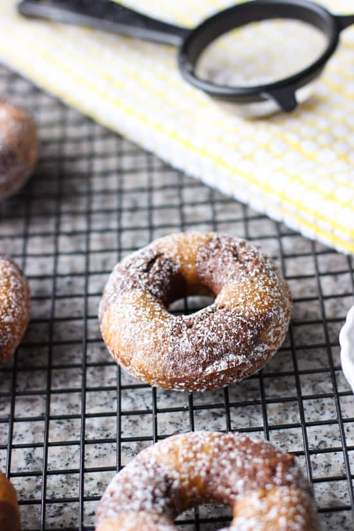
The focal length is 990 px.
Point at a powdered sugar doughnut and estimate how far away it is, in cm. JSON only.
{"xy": [204, 330], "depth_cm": 39.6}
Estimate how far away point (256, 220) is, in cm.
48.4
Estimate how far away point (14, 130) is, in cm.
50.3
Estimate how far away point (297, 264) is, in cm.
46.3
